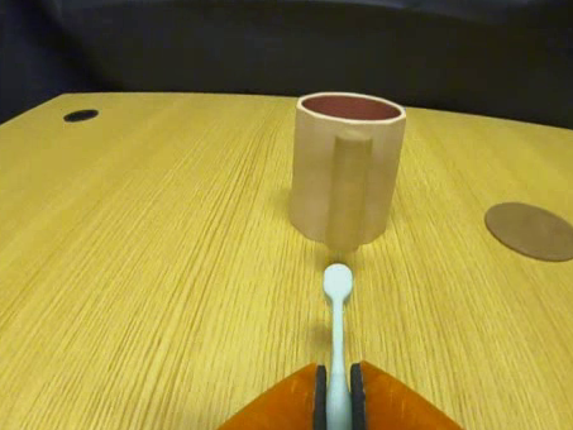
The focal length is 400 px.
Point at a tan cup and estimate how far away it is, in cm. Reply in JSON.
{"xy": [348, 125], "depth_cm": 22.5}
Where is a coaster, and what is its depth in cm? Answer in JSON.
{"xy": [533, 233], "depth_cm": 31.1}
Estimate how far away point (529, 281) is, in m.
0.256
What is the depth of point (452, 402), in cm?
16.9
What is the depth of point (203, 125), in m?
0.466
